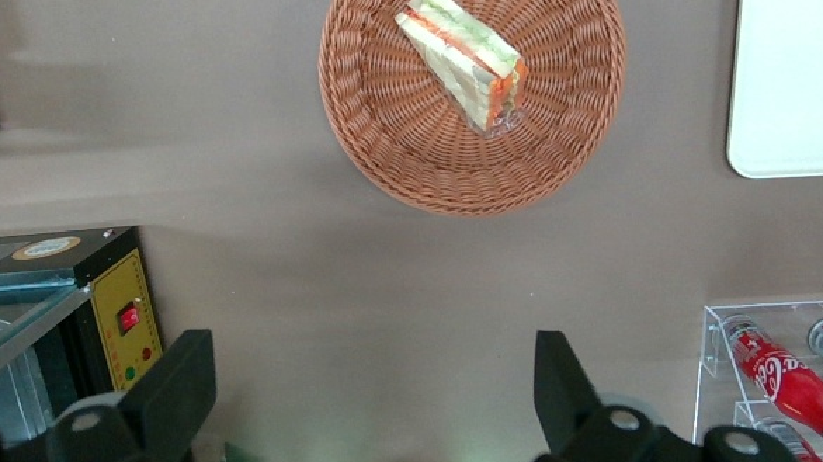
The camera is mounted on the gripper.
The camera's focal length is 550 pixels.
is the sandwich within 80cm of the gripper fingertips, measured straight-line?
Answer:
yes
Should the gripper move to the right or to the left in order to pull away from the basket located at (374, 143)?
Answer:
right
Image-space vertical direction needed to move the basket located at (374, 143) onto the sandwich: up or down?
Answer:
up
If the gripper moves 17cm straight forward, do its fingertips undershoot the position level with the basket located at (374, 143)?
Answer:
yes
